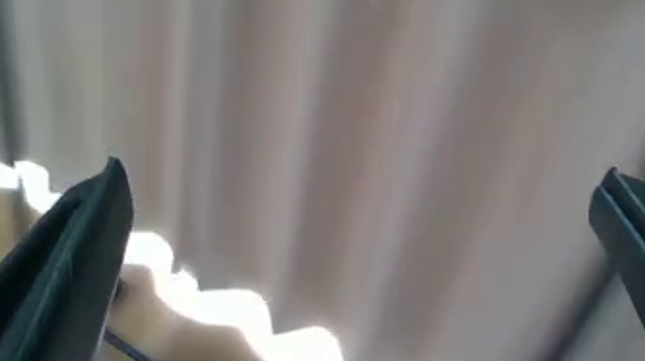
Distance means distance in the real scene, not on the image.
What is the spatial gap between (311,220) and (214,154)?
18.1cm

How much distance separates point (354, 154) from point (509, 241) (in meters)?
0.240

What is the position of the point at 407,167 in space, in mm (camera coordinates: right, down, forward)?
(114, -16, 859)

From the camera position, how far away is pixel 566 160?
2.482 feet

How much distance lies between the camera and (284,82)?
86.9cm

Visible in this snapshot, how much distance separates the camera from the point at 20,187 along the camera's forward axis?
1.257 metres

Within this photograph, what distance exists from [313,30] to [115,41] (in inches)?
13.22

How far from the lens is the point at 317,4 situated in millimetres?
780

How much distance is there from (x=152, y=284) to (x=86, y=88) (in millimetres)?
378

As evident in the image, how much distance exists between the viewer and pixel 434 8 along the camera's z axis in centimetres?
73.8

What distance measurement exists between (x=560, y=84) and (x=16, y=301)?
68.6cm

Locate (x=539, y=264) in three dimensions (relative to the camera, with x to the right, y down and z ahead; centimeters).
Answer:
(29.0, 11.3, 84.3)

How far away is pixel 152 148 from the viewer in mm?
1057

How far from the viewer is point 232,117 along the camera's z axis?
3.060ft

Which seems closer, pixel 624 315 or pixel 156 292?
pixel 624 315

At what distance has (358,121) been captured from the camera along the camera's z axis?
0.847 meters

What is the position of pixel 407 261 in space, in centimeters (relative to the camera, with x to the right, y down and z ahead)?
(12.5, 11.9, 93.3)

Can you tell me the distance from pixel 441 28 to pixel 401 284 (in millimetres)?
397

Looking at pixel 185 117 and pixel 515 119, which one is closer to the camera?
pixel 515 119

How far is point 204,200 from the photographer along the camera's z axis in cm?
104.2

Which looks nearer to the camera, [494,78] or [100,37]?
[494,78]
